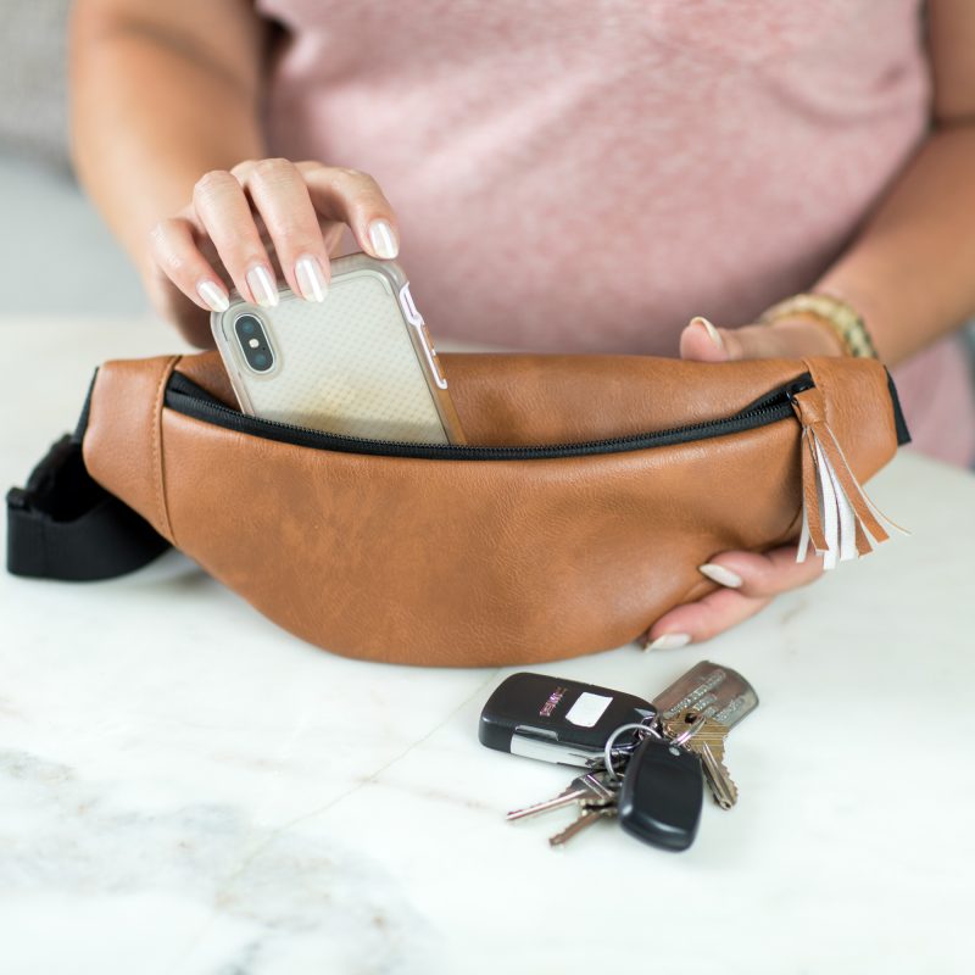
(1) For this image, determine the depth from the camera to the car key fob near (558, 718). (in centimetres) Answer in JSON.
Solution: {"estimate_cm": 61}
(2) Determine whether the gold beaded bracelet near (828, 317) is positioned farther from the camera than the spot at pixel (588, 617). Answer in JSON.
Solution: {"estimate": true}
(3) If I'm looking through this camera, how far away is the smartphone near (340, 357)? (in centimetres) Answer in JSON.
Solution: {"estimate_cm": 64}
